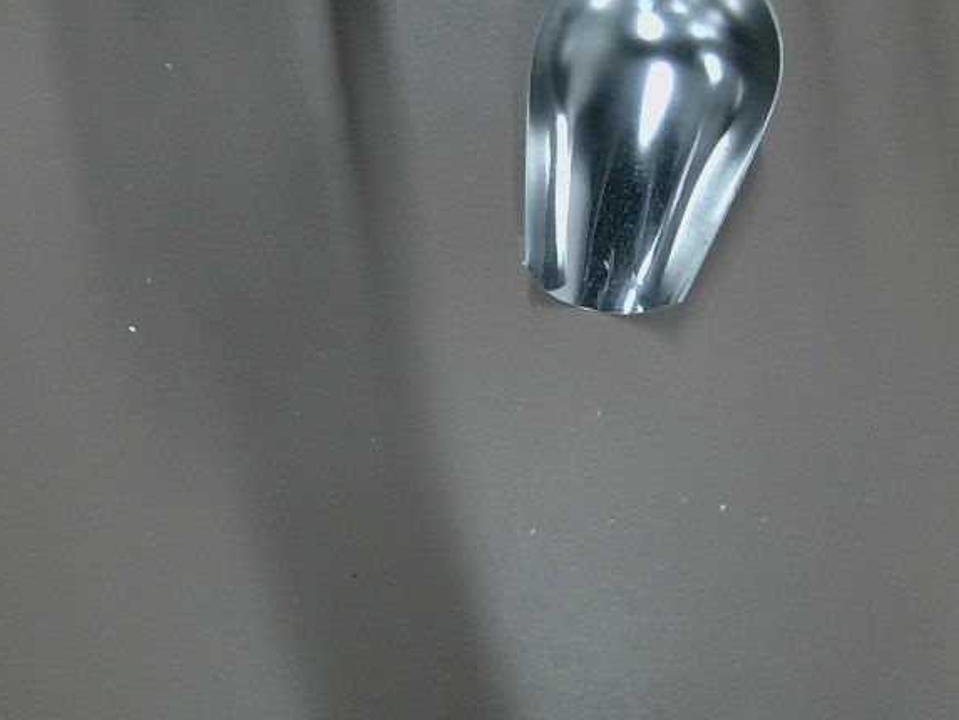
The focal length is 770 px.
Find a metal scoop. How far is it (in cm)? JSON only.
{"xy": [655, 67], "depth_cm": 30.9}
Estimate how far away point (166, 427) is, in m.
0.352
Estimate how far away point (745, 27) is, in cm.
30.3
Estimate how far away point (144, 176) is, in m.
0.348
